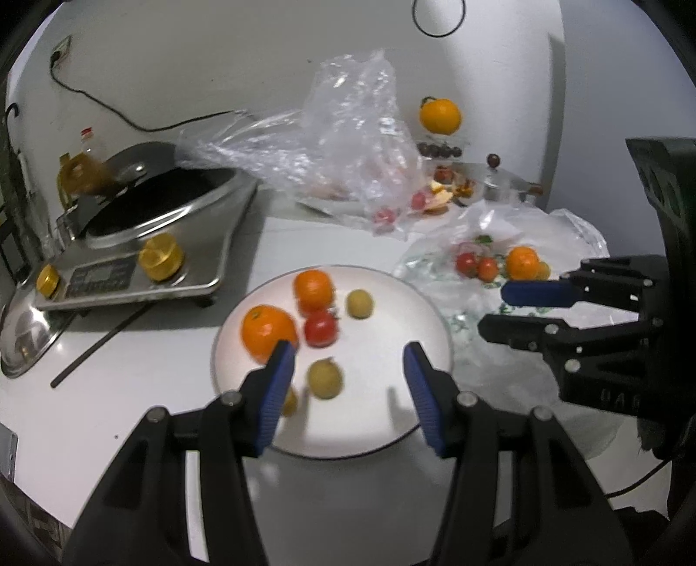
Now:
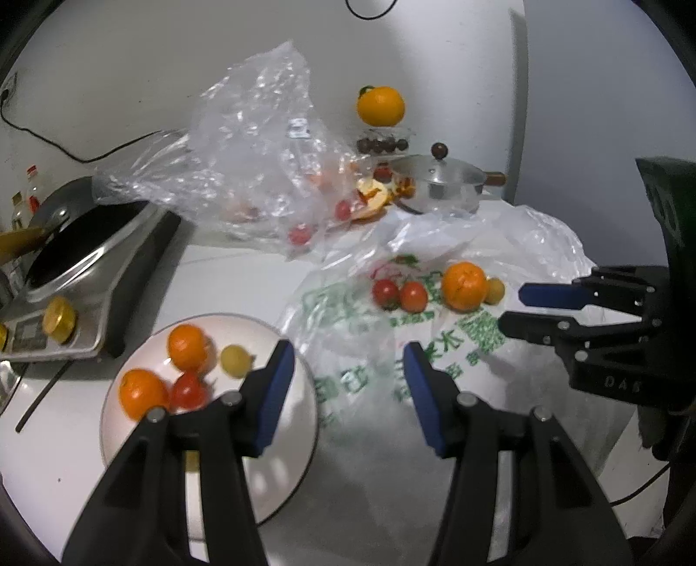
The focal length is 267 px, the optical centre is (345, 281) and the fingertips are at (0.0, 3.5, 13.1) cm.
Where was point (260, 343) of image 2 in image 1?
[381, 291]
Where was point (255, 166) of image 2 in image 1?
[355, 152]
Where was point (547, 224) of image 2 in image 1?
[580, 225]
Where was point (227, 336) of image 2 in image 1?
[352, 283]
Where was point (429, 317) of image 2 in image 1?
[498, 286]
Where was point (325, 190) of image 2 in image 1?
[409, 181]
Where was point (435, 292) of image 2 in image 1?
[499, 269]
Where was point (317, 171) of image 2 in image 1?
[403, 164]
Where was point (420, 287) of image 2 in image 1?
[493, 261]
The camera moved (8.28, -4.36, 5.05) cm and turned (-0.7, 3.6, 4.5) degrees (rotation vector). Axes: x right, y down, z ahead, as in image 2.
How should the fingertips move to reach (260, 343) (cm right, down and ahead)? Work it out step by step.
Same point in image 1: (381, 291)
Lens distortion: small
Without the rotation = (381, 291) rotated by (0.7, -3.6, -4.5) degrees = (365, 286)
Disparity in x = 365 - 260 = 105 px
Pixels from centre = 365 - 345 = 20 px
Depth = (focal length * move right - pixels from centre * move ahead) / disparity = (267 * 8.28 - 20 * 5.05) / 105 = (2210.76 - 101) / 105 = 2109.76 / 105 = 20.1 cm
Right of the camera ≈ -6.8 cm
Down from the camera ≈ 5.0 cm
Offset = (right, down, depth) - fingertips = (-6.8, 5.0, 20.1) - (0.0, 3.5, 13.1) = (-6.8, 1.5, 7.0) cm
Between the fingers? no
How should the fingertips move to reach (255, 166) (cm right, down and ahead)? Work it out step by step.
Same point in image 1: (355, 152)
Lens distortion: too large to triangulate
Estimated depth ≈ 28.0 cm
Right of the camera ≈ -10.5 cm
Down from the camera ≈ -13.4 cm
Offset = (right, down, depth) - fingertips = (-10.5, -13.4, 28.0) - (0.0, 3.5, 13.1) = (-10.5, -16.9, 14.9) cm
Between the fingers? no
